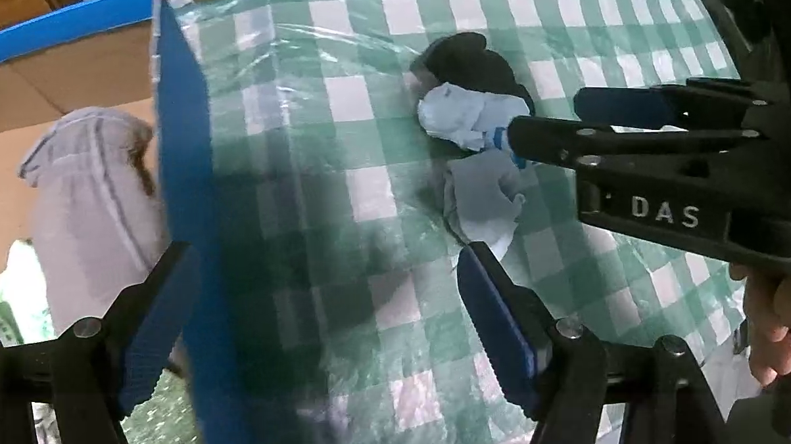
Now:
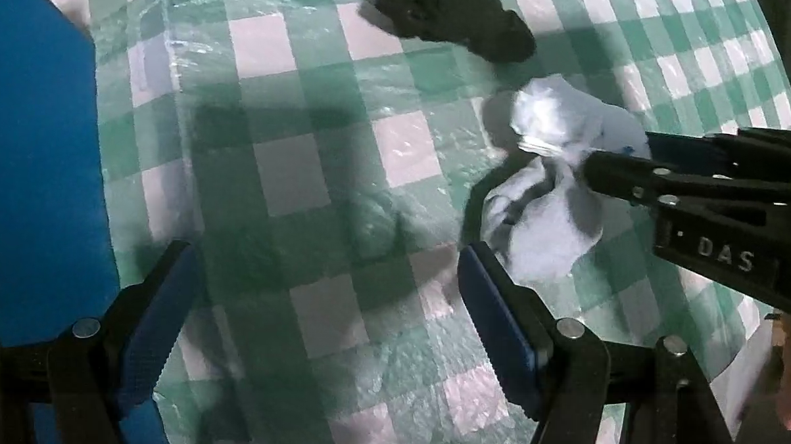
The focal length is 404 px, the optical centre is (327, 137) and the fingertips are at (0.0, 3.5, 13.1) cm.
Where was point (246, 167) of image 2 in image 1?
[339, 186]
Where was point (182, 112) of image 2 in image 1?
[292, 142]
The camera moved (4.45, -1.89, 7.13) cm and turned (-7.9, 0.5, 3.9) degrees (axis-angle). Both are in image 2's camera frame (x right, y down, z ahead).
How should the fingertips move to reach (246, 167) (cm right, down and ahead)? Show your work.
In image 1: (339, 186)
Lens distortion: small
Corrected for the turn = (339, 186) rotated by (7.9, -0.5, -3.9) degrees = (337, 129)
Disparity in x = 337 - 246 = 91 px
Pixels from centre = 337 - 327 = 10 px
Depth = (focal length * move right - pixels from centre * move ahead) / disparity = (404 * 4.45 - 10 * 7.13) / 91 = (1797.8 - 71.3) / 91 = 1726.5 / 91 = 19.0 cm
Right of the camera = (x - centre x) * depth / focal length = (246 - 327) * 19.0 / 404 = -3.8 cm
Down from the camera = (y - centre y) * depth / focal length = (167 - 137) * 19.0 / 404 = 1.4 cm
From the fingertips = (right, down, depth) - fingertips = (-3.8, 1.4, 19.0) - (0.0, 3.5, 13.1) = (-3.8, -2.1, 5.9) cm
Is that point where the fingertips would close? no
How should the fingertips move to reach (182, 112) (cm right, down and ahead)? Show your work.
In image 1: (292, 142)
Lens distortion: small
Corrected for the turn = (292, 142) rotated by (7.9, -0.5, -3.9) degrees = (287, 89)
Disparity in x = 287 - 182 = 105 px
Pixels from centre = 287 - 327 = -40 px
Depth = (focal length * move right - pixels from centre * move ahead) / disparity = (404 * 4.45 - (-40) * 7.13) / 105 = (1797.8 - (-285.2)) / 105 = 2083 / 105 = 19.8 cm
Right of the camera: about -7.4 cm
Down from the camera: about -1.3 cm
From the fingertips = (right, down, depth) - fingertips = (-7.4, -1.3, 19.8) - (0.0, 3.5, 13.1) = (-7.4, -4.8, 6.7) cm
Is that point where the fingertips would close? no
